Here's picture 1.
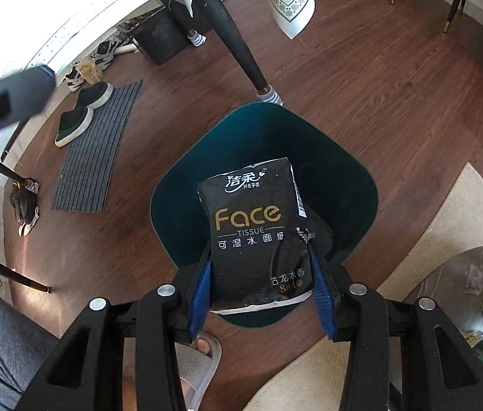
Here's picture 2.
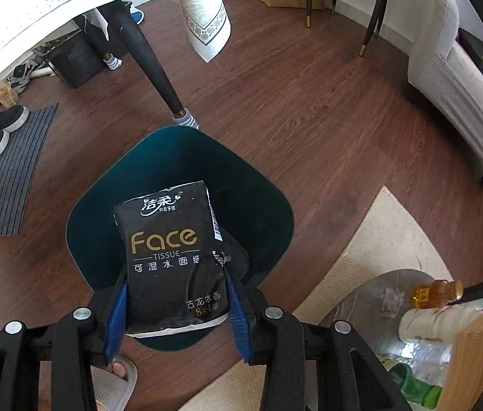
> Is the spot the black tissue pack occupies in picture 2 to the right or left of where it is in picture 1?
left
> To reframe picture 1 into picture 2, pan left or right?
right
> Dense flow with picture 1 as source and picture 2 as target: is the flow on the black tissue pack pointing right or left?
left
